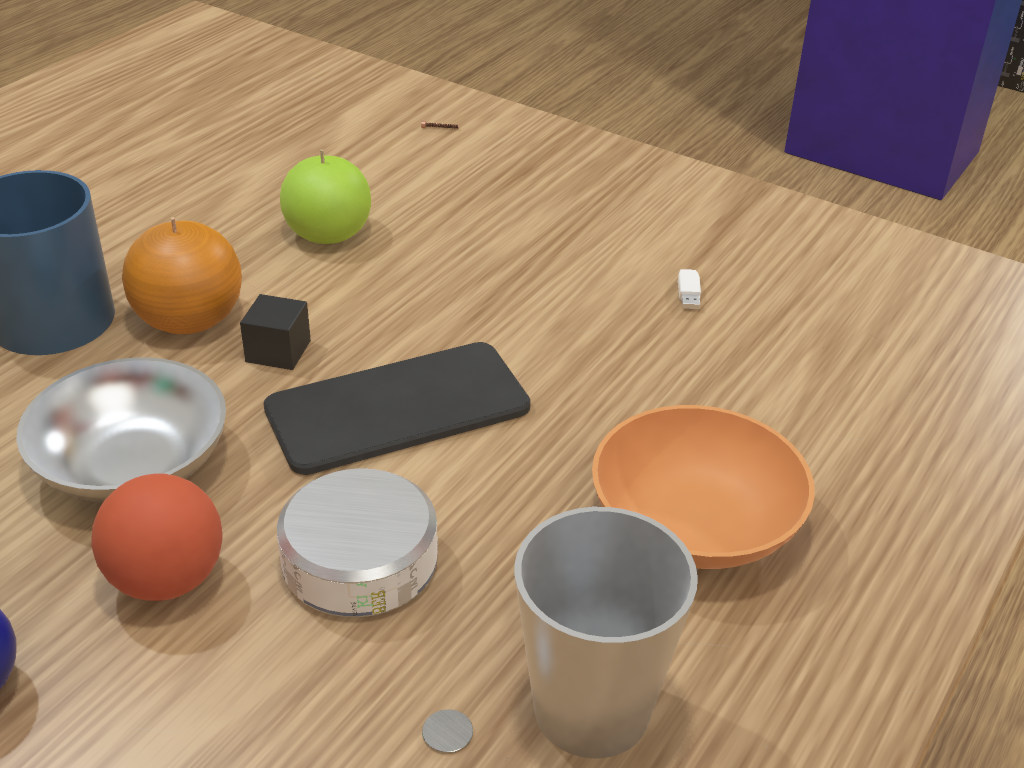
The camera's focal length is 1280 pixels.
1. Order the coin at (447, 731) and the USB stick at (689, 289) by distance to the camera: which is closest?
The coin.
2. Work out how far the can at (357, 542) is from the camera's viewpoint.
~66.7 centimetres.
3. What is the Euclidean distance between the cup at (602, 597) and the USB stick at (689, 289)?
~33.4 centimetres.
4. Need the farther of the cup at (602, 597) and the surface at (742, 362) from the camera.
The surface at (742, 362).
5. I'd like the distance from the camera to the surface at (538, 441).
~78.5 centimetres.
